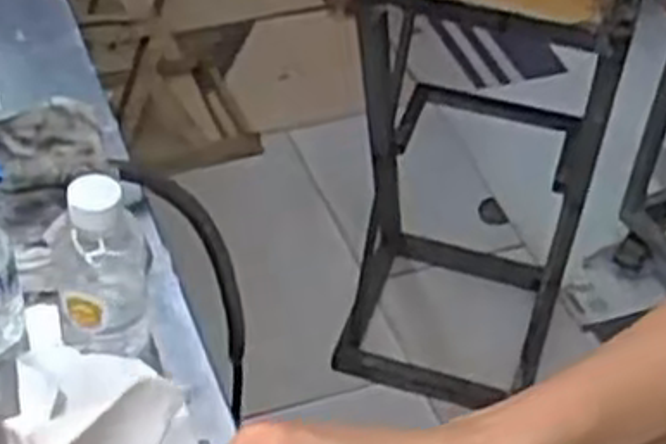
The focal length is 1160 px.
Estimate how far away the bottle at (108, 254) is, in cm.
74.3
